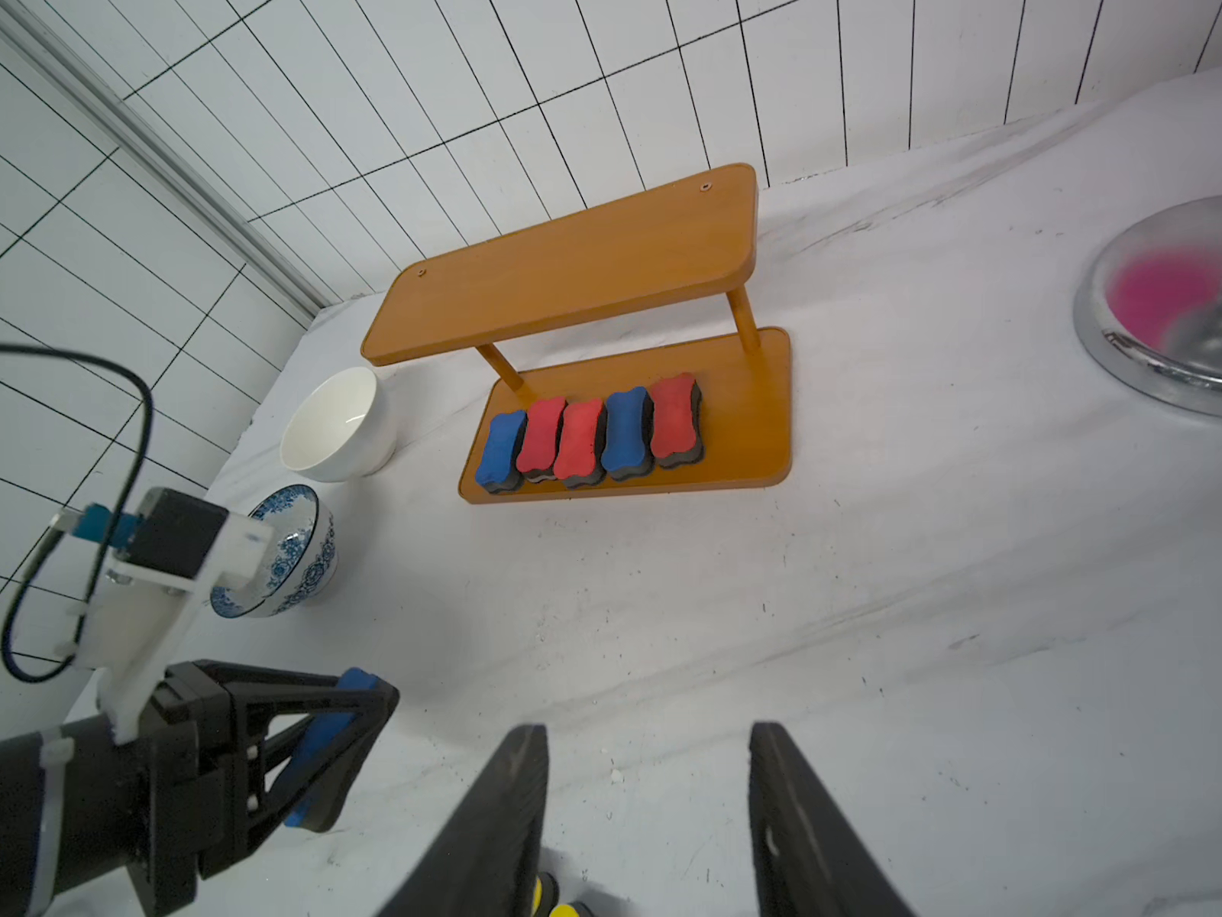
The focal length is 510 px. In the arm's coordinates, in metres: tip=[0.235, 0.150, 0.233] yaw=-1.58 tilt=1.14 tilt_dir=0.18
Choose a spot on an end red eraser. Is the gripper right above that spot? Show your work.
End red eraser: at (545, 415)
Going straight down, the gripper lands at: (802, 827)
Offset right in the picture ≈ -0.169 m
Offset up in the picture ≈ 0.277 m
Picture right, in the arm's axes = (cos(yaw), sin(yaw)) = (cos(-1.58), sin(-1.58)) = (-0.009, -1.000)
Picture up, in the arm's axes = (-sin(yaw), cos(yaw)) = (1.000, -0.009)
Move = offset right × picture right + offset up × picture up = -0.169 × (-0.009, -1.000) + 0.277 × (1.000, -0.009) = (0.279, 0.167) m
New position = tip + move = (0.235, 0.150) + (0.279, 0.167) = (0.514, 0.317) m
Distance to move = √(0.279² + 0.167²) = 0.325 m
Lined up (within 0.02 m)? 0.325 ≥ 0.02, so no
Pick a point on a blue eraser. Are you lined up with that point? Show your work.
Blue eraser: at (499, 479)
Going straight down, the gripper lands at: (802, 827)
Offset right in the picture ≈ -0.206 m
Offset up in the picture ≈ 0.226 m
Picture right, in the arm's axes = (cos(yaw), sin(yaw)) = (cos(-1.58), sin(-1.58)) = (-0.009, -1.000)
Picture up, in the arm's axes = (-sin(yaw), cos(yaw)) = (1.000, -0.009)
Move = offset right × picture right + offset up × picture up = -0.206 × (-0.009, -1.000) + 0.226 × (1.000, -0.009) = (0.228, 0.204) m
New position = tip + move = (0.235, 0.150) + (0.228, 0.204) = (0.463, 0.354) m
Distance to move = √(0.228² + 0.204²) = 0.306 m
Lined up (within 0.02 m)? 0.306 ≥ 0.02, so no
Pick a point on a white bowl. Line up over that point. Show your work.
White bowl: at (295, 568)
Going straight down, the gripper lands at: (802, 827)
Offset right in the picture ≈ -0.380 m
Offset up in the picture ≈ 0.169 m
Picture right, in the arm's axes = (cos(yaw), sin(yaw)) = (cos(-1.58), sin(-1.58)) = (-0.009, -1.000)
Picture up, in the arm's axes = (-sin(yaw), cos(yaw)) = (1.000, -0.009)
Move = offset right × picture right + offset up × picture up = -0.380 × (-0.009, -1.000) + 0.169 × (1.000, -0.009) = (0.172, 0.378) m
New position = tip + move = (0.235, 0.150) + (0.172, 0.378) = (0.407, 0.528) m
Distance to move = √(0.172² + 0.378²) = 0.415 m
Lined up already (within 0.02 m)? 0.415 ≥ 0.02, so no
